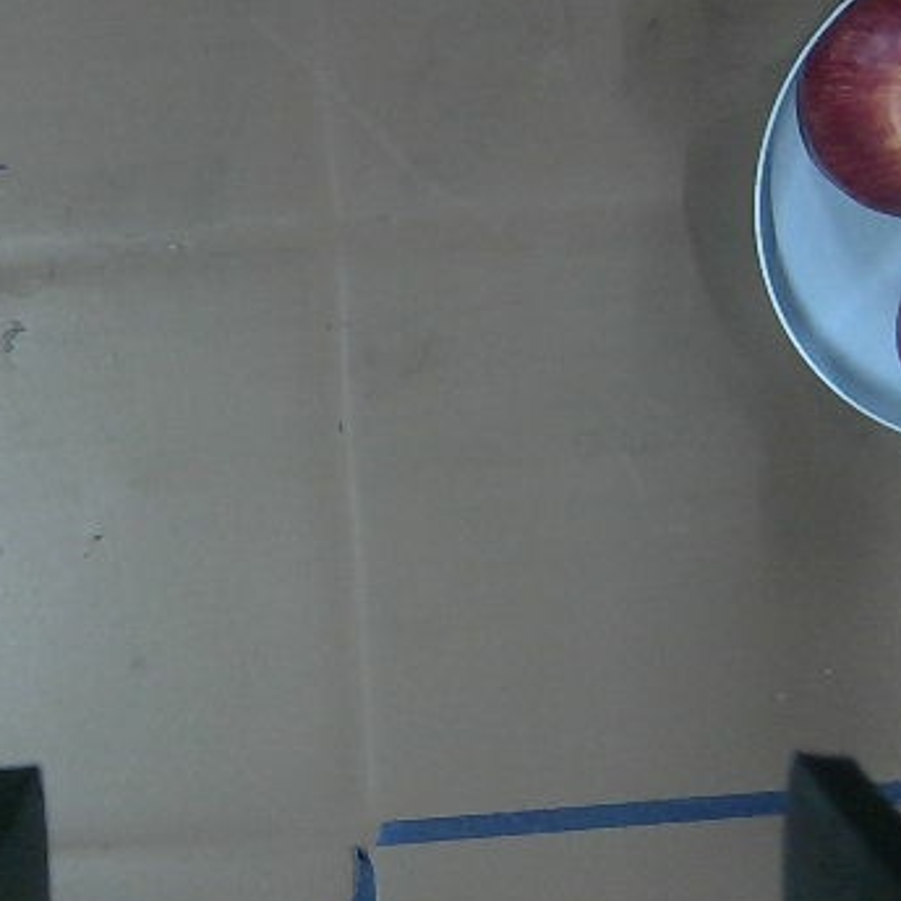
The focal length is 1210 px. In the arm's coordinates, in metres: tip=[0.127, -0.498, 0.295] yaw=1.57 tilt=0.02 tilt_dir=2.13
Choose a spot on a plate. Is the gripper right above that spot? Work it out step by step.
Plate: pixel (795, 285)
Spot straight below the gripper: (344, 442)
Offset right in the image ≈ 0.166 m
Offset up in the image ≈ 0.056 m
Image right, in the arm's axes = (cos(yaw), sin(yaw)) = (cos(1.57), sin(1.57)) = (0.001, 1.000)
Image up, in the arm's axes = (-sin(yaw), cos(yaw)) = (-1.000, 0.001)
Move = offset right × image right + offset up × image up = 0.166 × (0.001, 1.000) + 0.056 × (-1.000, 0.001) = (-0.056, 0.166) m
New position = tip + move = (0.127, -0.498) + (-0.056, 0.166) = (0.071, -0.332) m
Distance to move = √((-0.056)² + 0.166²) = 0.175 m
Lined up (within 0.02 m)? 0.175 ≥ 0.02, so no
